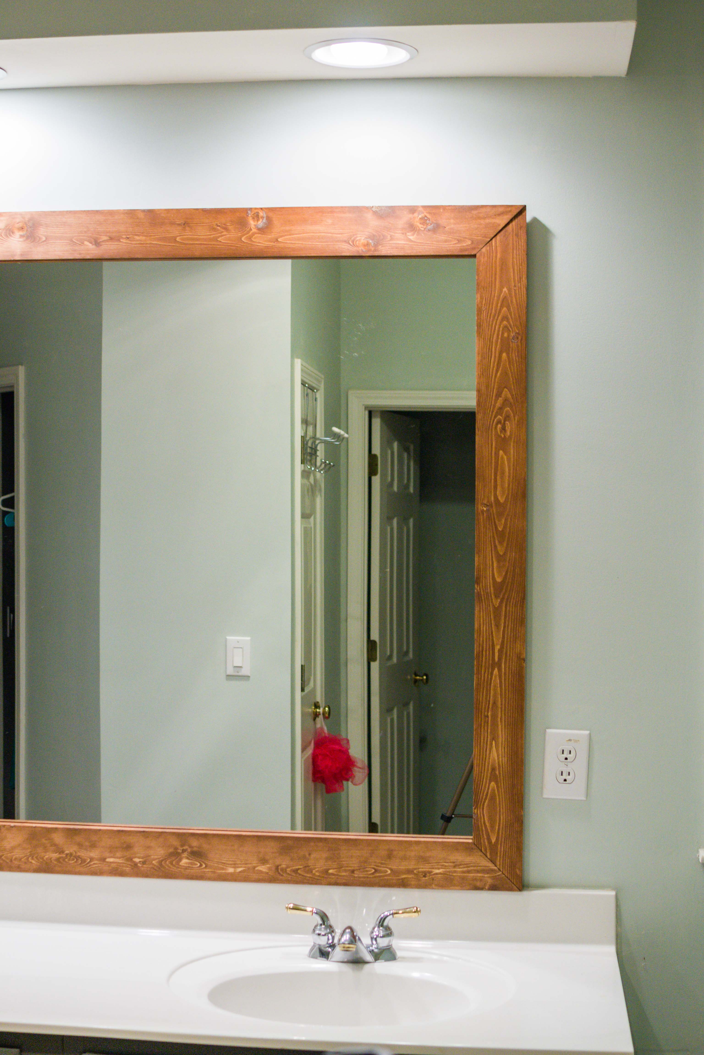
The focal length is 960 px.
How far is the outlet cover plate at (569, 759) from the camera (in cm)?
158.5
